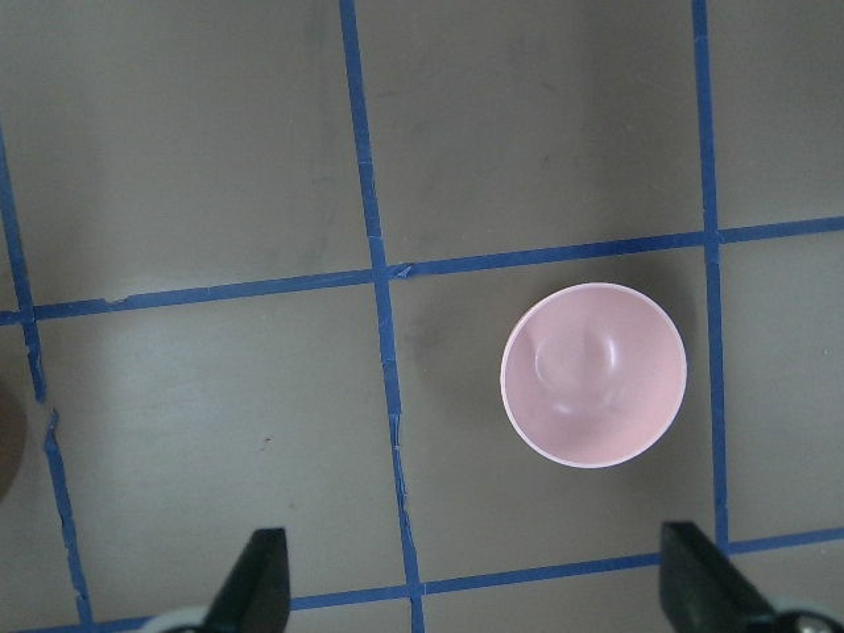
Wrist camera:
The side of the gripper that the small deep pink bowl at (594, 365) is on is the right.
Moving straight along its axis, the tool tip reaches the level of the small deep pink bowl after 11.1 inches.
